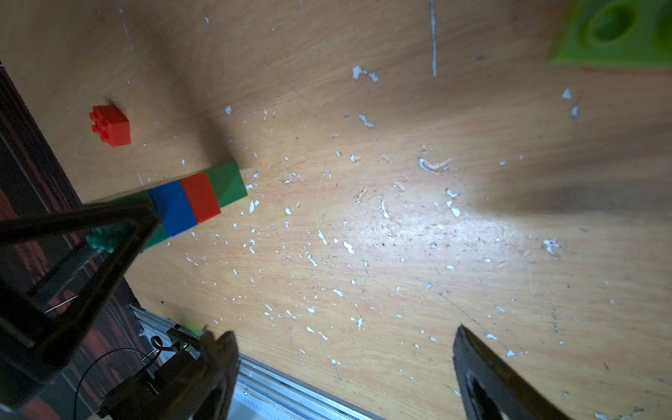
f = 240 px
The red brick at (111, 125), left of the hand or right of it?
left
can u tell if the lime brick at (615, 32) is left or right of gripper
right
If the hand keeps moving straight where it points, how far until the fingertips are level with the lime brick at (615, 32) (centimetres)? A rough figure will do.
1
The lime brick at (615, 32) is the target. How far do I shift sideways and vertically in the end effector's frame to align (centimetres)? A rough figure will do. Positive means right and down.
[7, -10]
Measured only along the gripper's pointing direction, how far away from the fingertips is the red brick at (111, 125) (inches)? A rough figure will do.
8
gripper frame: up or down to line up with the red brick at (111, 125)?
up
